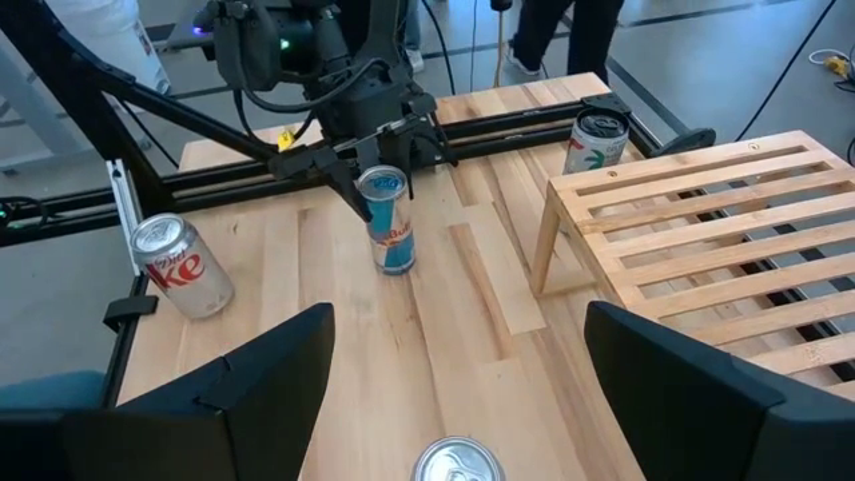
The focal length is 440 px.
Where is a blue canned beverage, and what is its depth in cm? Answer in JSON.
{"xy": [381, 182], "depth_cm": 45.3}
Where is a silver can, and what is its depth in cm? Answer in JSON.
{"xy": [174, 255], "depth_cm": 44.0}
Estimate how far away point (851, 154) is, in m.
1.836
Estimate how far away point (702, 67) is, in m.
2.424
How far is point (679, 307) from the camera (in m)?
0.294
